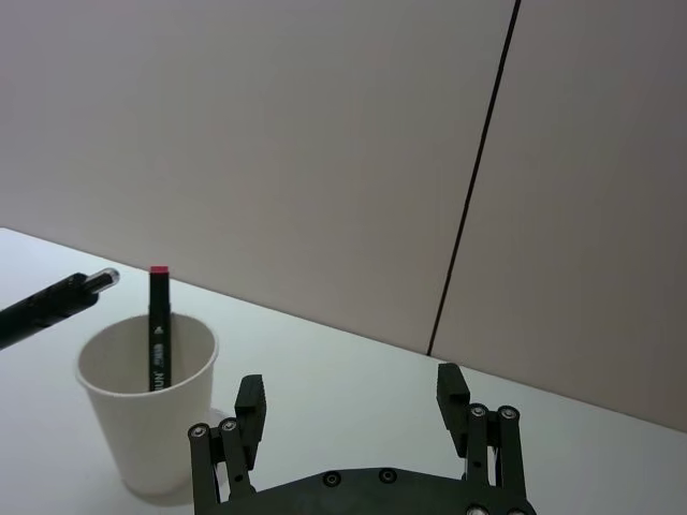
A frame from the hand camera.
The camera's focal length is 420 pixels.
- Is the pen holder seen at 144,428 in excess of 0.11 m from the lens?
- Yes.
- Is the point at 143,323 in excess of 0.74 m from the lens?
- No.
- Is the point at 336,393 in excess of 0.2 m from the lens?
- Yes.
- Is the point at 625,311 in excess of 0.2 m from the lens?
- Yes.
